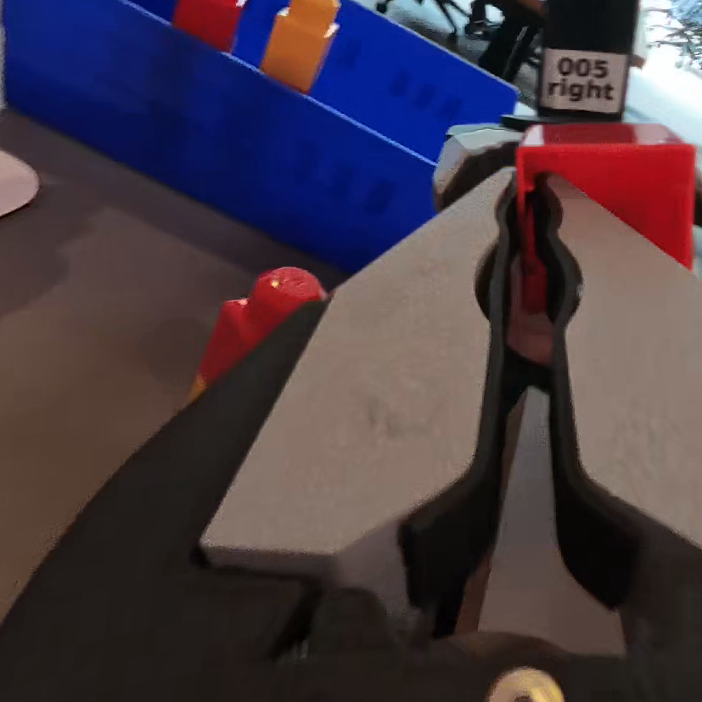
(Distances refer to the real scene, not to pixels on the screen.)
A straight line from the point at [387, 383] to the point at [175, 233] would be three hundred sixty millimetres long.
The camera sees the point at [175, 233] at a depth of four hundred twenty-four millimetres.
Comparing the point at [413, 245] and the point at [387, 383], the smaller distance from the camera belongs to the point at [387, 383].
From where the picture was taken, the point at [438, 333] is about ninety-one millimetres away.
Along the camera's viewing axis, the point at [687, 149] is one hundred three millimetres out.
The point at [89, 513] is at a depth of eighty-one millimetres.
